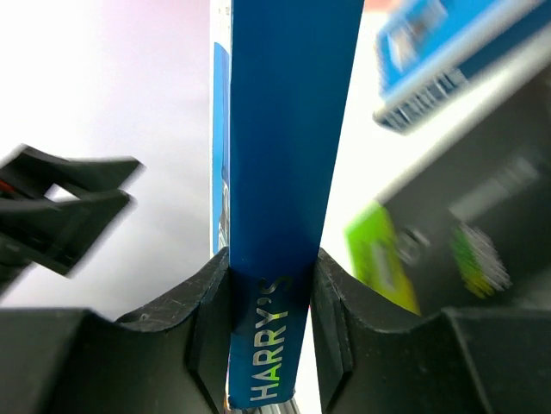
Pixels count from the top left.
(1) Is pixel x=382, y=85 in excess of 8 inches from the lens? Write 1 for yes and 0 for no.
Solution: 1
(2) Is pixel x=110, y=300 in excess of 51 inches from the lens? Write 1 for yes and 0 for no.
Solution: 0
(3) Is pixel x=379, y=318 in excess of 1.6 inches from the lens? Write 1 for yes and 0 for no.
Solution: 1
(4) Is pixel x=429, y=181 in excess of 16 inches from the lens? Write 1 for yes and 0 for no.
Solution: 0
(5) Is pixel x=21, y=263 in excess of 30 inches from the lens? Write 1 for yes and 0 for no.
Solution: 0
